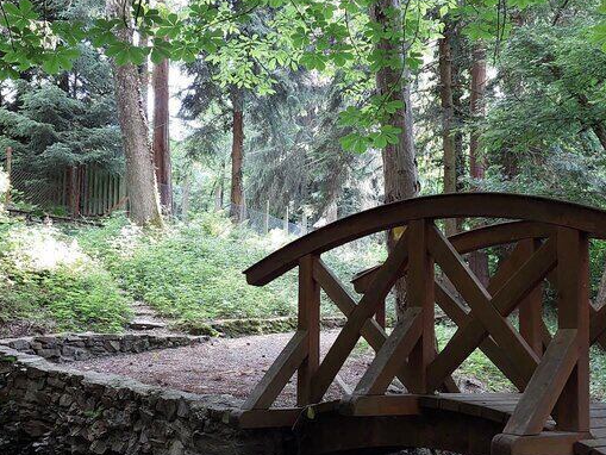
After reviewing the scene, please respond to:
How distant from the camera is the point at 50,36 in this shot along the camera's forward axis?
11.1m

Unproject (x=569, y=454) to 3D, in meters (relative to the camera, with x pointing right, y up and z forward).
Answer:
(1.36, -1.18, 3.66)

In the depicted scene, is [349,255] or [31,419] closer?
[31,419]

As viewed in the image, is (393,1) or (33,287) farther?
(33,287)

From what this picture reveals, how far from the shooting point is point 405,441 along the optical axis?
455cm

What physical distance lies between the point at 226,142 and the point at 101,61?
12.5m

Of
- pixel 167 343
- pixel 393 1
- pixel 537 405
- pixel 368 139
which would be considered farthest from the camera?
pixel 167 343

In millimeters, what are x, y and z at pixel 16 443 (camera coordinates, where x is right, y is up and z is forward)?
(-3100, -2335, 7010)

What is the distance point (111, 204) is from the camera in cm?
1948

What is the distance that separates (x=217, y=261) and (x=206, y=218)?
240cm

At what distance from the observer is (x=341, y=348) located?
478 cm

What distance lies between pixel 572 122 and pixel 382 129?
18.3ft

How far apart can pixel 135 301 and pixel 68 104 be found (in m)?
8.63

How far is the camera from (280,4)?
17.9ft

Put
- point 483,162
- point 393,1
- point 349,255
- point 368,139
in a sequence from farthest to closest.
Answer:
point 349,255 → point 483,162 → point 393,1 → point 368,139

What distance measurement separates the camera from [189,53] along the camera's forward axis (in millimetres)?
4819

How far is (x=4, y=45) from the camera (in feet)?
13.0

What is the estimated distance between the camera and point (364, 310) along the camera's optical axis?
4.63 meters

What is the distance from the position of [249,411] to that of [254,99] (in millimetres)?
16318

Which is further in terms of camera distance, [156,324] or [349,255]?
[349,255]

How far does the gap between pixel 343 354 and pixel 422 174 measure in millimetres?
15816

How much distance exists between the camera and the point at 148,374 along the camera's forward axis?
699 centimetres

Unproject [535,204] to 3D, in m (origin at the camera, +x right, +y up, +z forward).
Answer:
(1.22, 0.11, 3.85)
